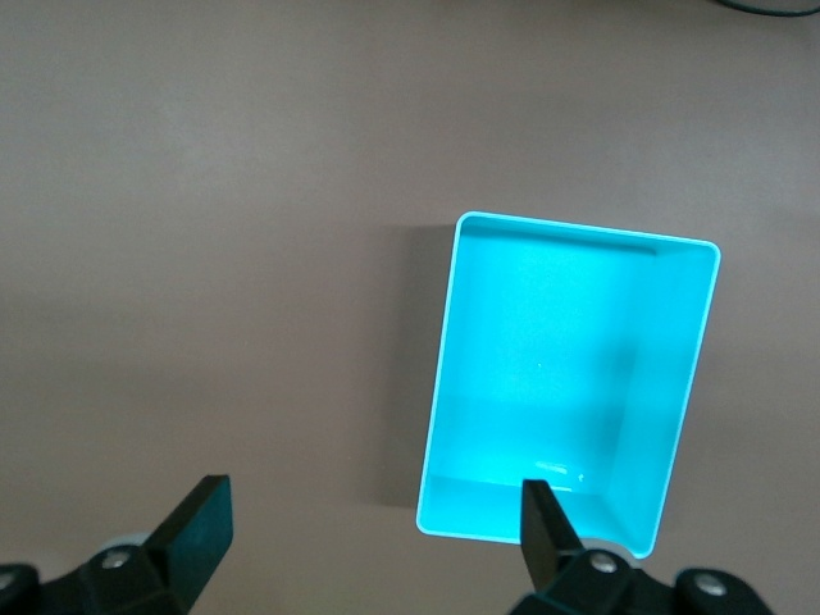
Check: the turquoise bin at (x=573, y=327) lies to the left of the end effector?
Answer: No
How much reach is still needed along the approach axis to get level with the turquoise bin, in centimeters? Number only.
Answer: 39.7
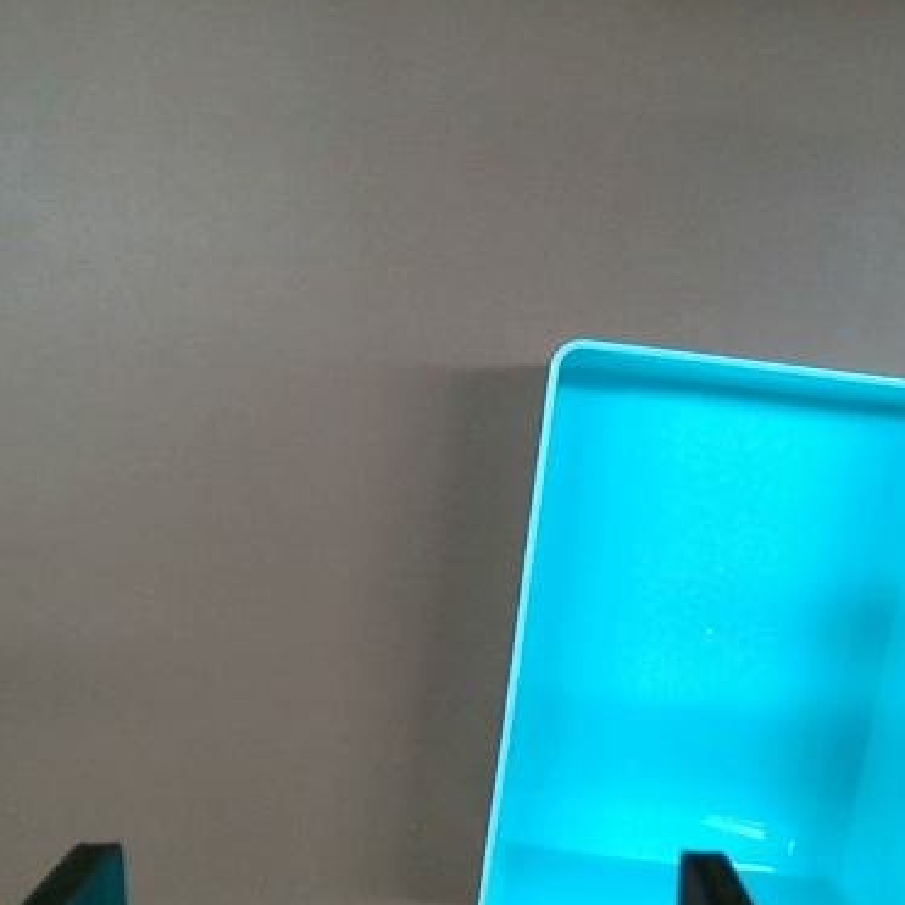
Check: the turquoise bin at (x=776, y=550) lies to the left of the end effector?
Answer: No
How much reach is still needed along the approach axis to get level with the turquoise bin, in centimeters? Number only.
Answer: 39.7
